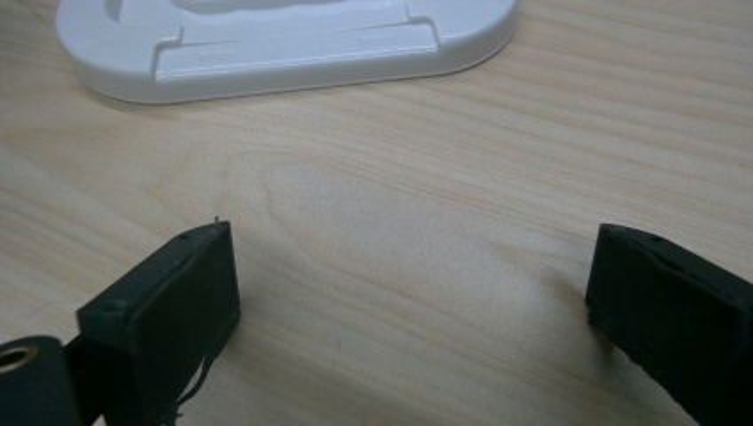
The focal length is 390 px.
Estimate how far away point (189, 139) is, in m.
0.123
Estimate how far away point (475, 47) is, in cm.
13.1
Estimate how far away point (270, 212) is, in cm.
11.1
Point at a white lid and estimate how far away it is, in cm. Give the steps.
Pixel: (160, 50)
Endpoints: (66, 51), (496, 51)
Span in the image = 496 - 66 = 430 px
Real span ≈ 14.4 cm
Distance from the camera = focal length * real span / span in the image = 390 * 14.4 / 430 = 13.1 cm
